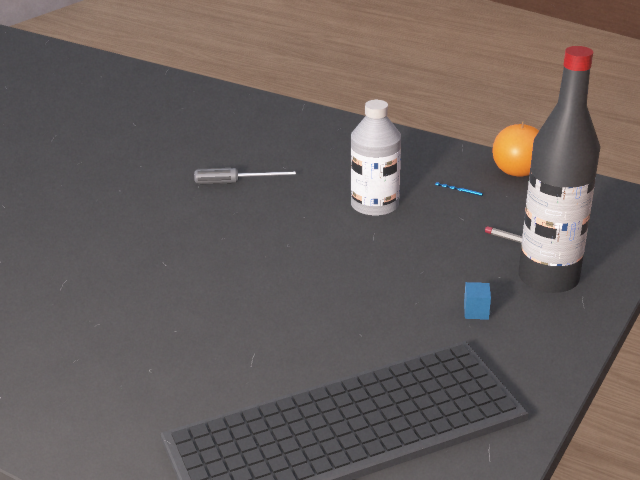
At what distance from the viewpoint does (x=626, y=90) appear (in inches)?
131.12

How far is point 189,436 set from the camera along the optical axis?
3.342 ft

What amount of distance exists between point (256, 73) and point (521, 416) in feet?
8.52

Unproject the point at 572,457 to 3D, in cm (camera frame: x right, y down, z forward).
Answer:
(49.3, 42.5, 196.6)

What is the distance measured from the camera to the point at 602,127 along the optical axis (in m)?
3.12

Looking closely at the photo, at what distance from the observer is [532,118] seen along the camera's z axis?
10.410 ft

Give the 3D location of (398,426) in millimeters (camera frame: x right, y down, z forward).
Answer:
(80, 190, 1026)

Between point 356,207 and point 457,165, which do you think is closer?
point 356,207

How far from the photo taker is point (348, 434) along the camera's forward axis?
40.05 inches

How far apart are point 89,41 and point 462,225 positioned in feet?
8.87

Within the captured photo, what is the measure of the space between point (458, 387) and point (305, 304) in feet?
0.78

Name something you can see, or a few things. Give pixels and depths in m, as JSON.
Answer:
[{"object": "bottle", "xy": [375, 162], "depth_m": 1.346}]

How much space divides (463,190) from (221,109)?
461 mm

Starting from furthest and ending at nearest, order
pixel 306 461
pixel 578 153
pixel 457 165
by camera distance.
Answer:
pixel 457 165 → pixel 578 153 → pixel 306 461

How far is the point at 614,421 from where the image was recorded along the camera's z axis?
80.59 inches

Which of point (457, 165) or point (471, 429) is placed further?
point (457, 165)

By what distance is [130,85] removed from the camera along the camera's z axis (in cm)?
175.8

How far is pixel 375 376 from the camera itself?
3.590 ft
